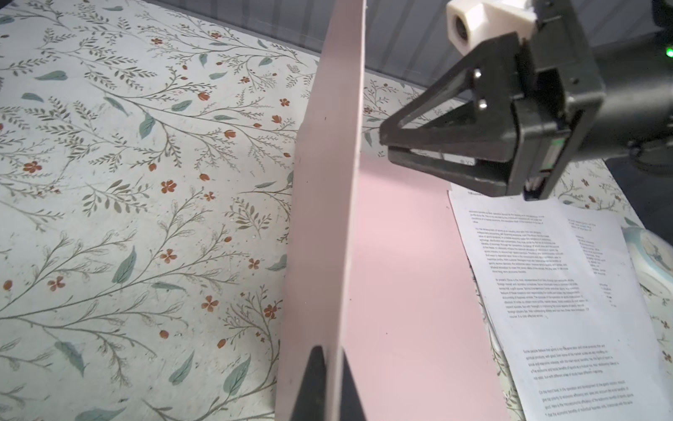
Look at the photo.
d(point (276, 14), point (388, 5)) (cm) = 20.5
point (388, 5) depth (from camera) (cm) = 49.9
estimated depth of point (336, 418) (cm) = 6.7
3D distance between point (145, 388) and point (537, 270) (cm) = 48.7
